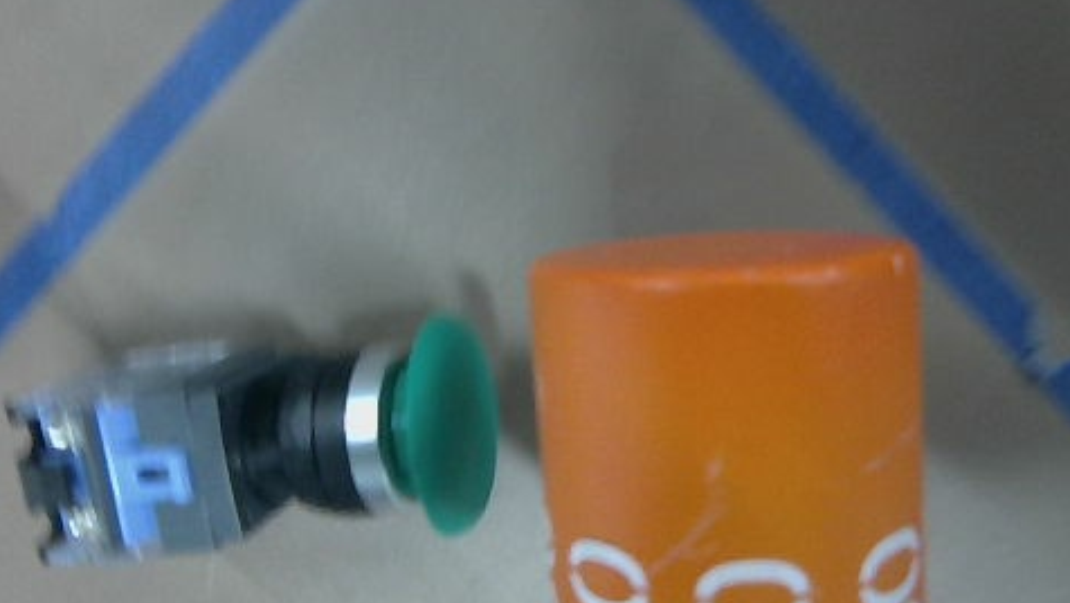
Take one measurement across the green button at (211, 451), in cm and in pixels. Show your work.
True size ≈ 8.8 cm
Opposite edges: (19, 474), (497, 419)
Size in pixels = √((497 - 19)² + (474 - 419)²) = 481 px
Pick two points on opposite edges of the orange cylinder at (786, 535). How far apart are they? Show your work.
True size ≈ 4.2 cm
Opposite edges: (552, 541), (923, 533)
Size in pixels = √((923 - 552)² + (541 - 533)²) = 371 px
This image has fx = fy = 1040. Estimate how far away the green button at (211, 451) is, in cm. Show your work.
Depth = focal length · true size / size in pixels = 1040 · 8.8 / 481 = 19.0 cm
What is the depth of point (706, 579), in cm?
10.6
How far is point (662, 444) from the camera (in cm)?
10.5
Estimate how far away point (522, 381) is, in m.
0.217
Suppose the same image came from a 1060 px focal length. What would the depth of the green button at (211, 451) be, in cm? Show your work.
Depth = focal length · true size / size in pixels = 1060 · 8.8 / 481 = 19.4 cm
